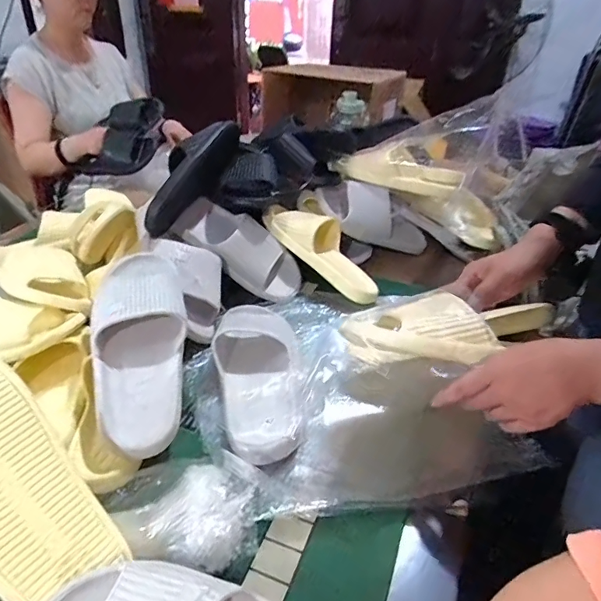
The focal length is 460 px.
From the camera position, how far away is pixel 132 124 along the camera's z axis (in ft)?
3.884

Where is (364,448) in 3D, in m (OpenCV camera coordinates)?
(0.080, 0.184, 0.577)

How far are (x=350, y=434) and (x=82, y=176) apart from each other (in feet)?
3.957

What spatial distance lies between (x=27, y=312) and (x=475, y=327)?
528 mm

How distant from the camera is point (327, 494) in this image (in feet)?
1.640

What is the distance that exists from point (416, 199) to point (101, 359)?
2.030ft

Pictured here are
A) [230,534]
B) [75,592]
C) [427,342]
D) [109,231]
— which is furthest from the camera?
[109,231]

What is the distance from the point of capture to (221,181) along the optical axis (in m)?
0.770

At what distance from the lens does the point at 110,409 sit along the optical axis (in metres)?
0.506

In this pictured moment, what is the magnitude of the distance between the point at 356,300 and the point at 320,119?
2.783 ft

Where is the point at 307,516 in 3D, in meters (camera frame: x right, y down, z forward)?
(0.007, 0.216, 0.464)

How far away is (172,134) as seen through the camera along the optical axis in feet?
4.829

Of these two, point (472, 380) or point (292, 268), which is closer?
point (472, 380)

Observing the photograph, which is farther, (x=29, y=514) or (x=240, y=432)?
(x=240, y=432)

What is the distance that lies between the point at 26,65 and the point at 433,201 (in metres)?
1.193

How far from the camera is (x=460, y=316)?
0.486 meters

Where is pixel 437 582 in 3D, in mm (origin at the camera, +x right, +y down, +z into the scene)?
(124, 255, 420)

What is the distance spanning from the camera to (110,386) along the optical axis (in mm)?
522

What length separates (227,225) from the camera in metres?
0.793

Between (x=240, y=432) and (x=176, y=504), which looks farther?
(x=240, y=432)

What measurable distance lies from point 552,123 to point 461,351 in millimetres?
2375

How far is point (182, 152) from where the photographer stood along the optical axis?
76.0 cm

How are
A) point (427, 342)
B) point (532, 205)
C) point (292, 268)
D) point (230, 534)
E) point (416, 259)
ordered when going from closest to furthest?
point (230, 534)
point (427, 342)
point (292, 268)
point (416, 259)
point (532, 205)
